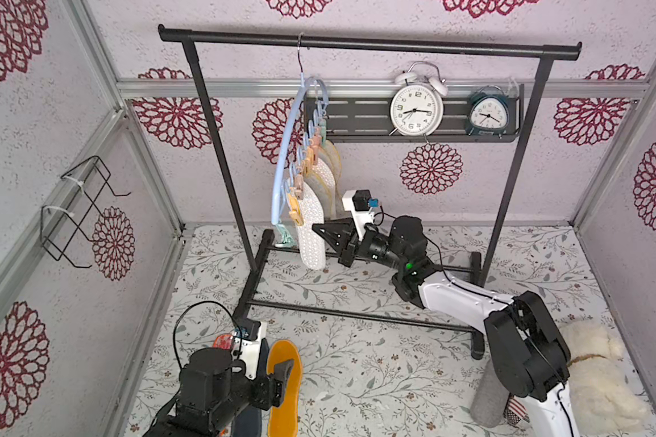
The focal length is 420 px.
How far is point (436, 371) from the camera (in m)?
0.947
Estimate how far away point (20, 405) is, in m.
0.703
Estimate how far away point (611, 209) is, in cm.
114.3
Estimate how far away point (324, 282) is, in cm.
110.7
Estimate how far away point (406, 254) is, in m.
0.767
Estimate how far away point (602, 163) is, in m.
1.110
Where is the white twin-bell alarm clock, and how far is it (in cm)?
(416, 106), 89.3 cm
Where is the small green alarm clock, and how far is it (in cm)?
(489, 115), 91.5 cm
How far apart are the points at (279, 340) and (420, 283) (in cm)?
41.0
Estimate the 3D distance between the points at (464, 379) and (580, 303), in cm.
38.4
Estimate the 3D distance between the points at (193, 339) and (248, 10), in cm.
72.2
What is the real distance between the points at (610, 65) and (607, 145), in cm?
21.9
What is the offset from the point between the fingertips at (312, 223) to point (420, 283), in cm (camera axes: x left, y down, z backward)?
-20.2, 11.5, 9.0
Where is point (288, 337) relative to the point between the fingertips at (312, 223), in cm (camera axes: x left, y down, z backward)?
7.5, 25.6, -16.5
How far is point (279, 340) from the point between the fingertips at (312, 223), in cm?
31.7
